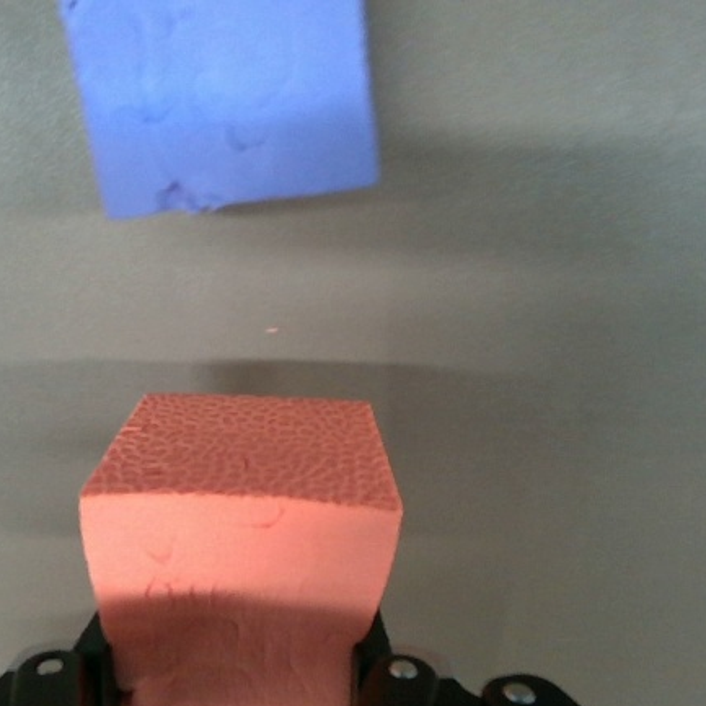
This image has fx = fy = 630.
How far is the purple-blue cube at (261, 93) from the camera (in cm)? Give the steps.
Actual size ≈ 6.1 cm
Opposite edges: (81, 110), (369, 84)
Size in pixels = sqrt((369 - 81)^2 + (110 - 84)^2) = 289 px
Depth = focal length * actual size / size in pixels = 630 * 6.1 / 289 = 13.3 cm
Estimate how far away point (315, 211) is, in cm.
19.8
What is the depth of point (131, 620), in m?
0.123
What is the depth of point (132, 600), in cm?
12.1
